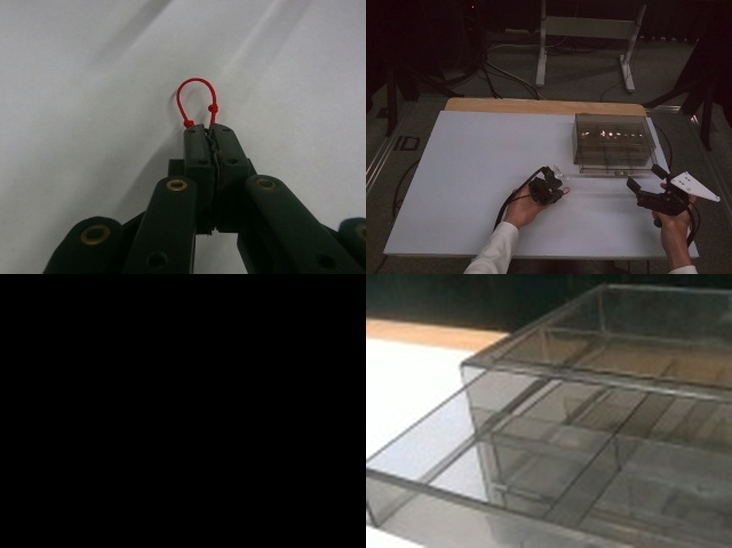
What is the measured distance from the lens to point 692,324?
1.063 ft

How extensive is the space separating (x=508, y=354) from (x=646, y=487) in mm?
91

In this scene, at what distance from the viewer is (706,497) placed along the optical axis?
9.00 inches

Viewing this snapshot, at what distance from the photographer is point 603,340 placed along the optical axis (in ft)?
1.143

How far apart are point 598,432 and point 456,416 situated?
61mm

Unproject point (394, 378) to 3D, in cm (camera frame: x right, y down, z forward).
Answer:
(-14.0, -2.9, 54.3)

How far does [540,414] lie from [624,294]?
0.399 ft

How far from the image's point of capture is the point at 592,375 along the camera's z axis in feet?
0.787

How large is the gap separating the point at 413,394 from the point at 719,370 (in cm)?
28.1

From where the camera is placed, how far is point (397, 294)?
1.618m

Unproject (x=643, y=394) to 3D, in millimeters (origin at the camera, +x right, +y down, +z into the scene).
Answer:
(37, -6, 228)

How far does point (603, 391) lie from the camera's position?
0.238 metres

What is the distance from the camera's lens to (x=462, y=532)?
0.196 m

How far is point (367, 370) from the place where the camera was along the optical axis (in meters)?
0.571

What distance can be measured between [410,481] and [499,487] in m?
0.094

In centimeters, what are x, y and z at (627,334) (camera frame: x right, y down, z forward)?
(4.6, -4.4, 34.4)

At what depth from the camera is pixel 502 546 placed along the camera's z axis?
0.187 m
